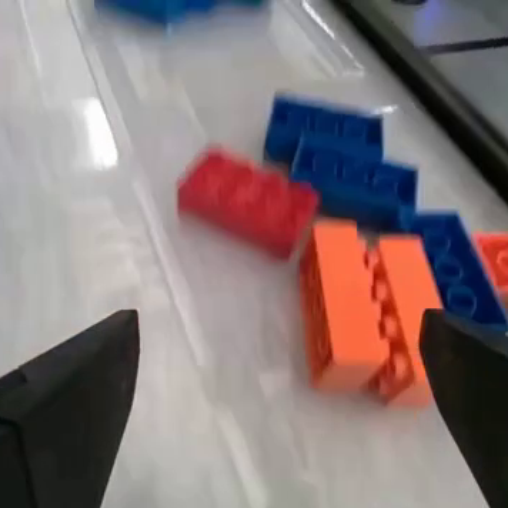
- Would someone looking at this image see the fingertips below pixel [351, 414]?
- No.
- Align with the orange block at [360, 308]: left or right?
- That's right.
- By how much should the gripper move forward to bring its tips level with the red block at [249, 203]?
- Estimated 4.6 in.
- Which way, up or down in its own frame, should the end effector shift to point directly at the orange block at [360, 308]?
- Move the gripper down.
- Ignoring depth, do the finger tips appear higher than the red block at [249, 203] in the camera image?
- No.
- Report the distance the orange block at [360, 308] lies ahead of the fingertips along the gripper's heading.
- Estimated 2.5 in.
